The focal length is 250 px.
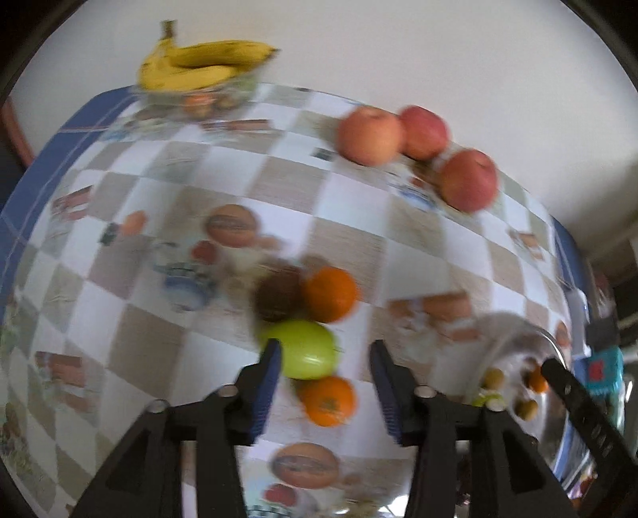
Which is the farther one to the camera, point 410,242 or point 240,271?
point 410,242

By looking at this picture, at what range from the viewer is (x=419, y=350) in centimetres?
18.8

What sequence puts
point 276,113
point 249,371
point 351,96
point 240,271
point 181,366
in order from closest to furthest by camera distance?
point 249,371 < point 181,366 < point 240,271 < point 276,113 < point 351,96

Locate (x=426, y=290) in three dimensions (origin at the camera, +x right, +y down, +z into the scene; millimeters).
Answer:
(91, 9, 203)

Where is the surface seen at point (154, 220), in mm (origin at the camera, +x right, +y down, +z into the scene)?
(-155, -55, 183)

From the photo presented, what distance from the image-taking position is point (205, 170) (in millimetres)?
208

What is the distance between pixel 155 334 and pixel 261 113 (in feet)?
0.945

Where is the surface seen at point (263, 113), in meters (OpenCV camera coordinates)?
(-0.079, -0.221, 0.263)

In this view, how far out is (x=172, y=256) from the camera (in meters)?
0.176

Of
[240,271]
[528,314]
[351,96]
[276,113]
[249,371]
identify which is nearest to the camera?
[249,371]

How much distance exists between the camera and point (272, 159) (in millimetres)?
226

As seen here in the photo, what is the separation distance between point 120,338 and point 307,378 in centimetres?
15.6

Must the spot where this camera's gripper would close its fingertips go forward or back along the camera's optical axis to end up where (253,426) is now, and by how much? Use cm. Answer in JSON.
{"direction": "back", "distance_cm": 6.5}

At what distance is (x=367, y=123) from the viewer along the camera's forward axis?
20.3cm

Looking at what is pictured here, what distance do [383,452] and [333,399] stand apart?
77 mm

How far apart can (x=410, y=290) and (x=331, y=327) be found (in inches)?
2.98

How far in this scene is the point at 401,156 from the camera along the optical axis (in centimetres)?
27.5

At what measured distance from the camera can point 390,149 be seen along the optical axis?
21.9 cm

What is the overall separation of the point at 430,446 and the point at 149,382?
7.33 inches

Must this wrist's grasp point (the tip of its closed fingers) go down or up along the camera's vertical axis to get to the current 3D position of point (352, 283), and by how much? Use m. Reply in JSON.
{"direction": "up", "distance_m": 0.032}

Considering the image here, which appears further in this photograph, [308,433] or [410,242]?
[410,242]

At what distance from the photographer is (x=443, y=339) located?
194mm

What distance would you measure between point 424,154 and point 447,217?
8.7 cm

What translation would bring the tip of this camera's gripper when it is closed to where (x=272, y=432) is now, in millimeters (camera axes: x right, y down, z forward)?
(-35, 73, 16)

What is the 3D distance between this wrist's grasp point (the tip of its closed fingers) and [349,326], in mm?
58

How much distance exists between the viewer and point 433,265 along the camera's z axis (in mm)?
212

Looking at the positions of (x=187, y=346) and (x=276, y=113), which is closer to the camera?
(x=187, y=346)
